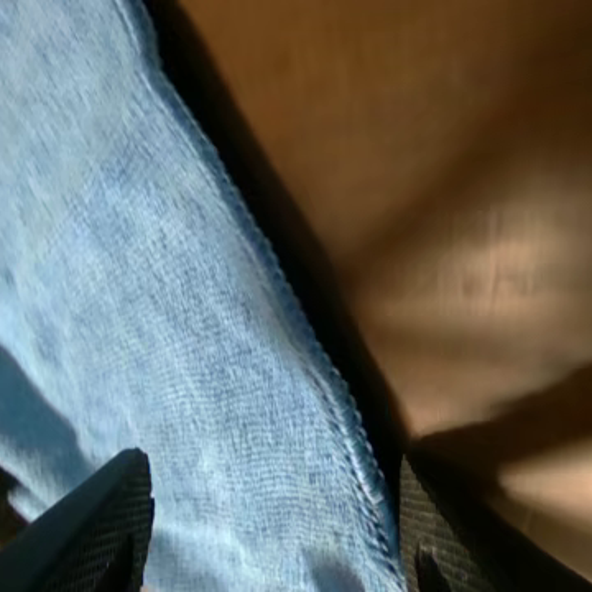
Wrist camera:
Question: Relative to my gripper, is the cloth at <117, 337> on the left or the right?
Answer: left

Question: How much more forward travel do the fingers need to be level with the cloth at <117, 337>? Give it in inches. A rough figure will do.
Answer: 2 in

